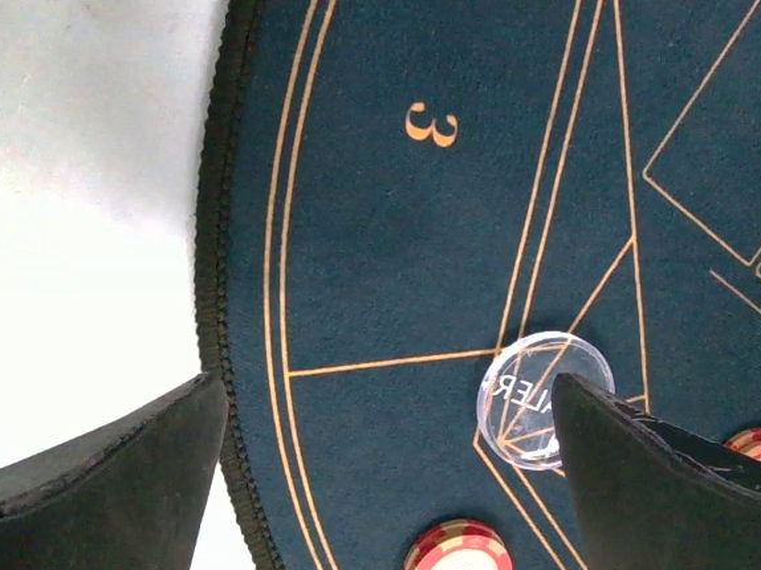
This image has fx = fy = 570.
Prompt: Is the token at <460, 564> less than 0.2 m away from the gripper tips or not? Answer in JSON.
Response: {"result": true}

